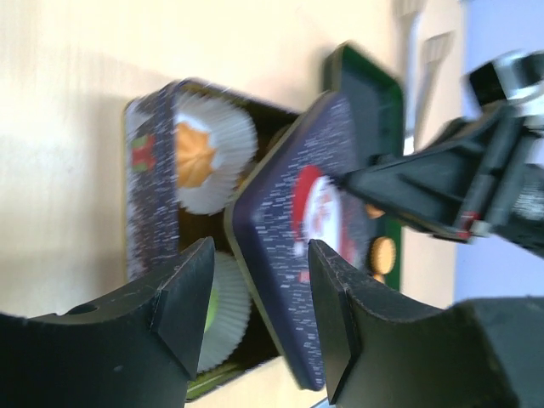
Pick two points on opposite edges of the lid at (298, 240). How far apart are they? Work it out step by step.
True span ≈ 15.7 cm
Edge pixels: (283, 135), (320, 388)
Span in the image = √((320 - 283)² + (388 - 135)²) = 256 px
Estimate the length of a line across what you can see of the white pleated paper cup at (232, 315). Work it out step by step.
True span ≈ 2.1 cm
Edge pixels: (214, 312), (248, 318)
Span in the image = √((248 - 214)² + (318 - 312)²) = 35 px
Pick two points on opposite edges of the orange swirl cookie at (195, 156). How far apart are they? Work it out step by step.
True span ≈ 3.2 cm
Edge pixels: (194, 129), (197, 186)
Span in the image = √((197 - 194)² + (186 - 129)²) = 57 px
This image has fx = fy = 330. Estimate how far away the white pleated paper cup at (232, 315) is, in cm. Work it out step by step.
Distance = focal length · true span / span in the image = 330 · 2.1 / 35 = 19.8 cm
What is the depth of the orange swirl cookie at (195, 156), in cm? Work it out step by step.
Distance = focal length · true span / span in the image = 330 · 3.2 / 57 = 18.5 cm
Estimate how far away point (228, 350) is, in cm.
19.7
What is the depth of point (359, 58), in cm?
35.6
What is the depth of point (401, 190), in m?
0.224
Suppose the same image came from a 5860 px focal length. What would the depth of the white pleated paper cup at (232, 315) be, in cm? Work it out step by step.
Distance = focal length · true span / span in the image = 5860 · 2.1 / 35 = 351.6 cm
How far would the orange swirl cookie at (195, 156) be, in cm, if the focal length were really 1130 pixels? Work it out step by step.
Distance = focal length · true span / span in the image = 1130 · 3.2 / 57 = 63.4 cm
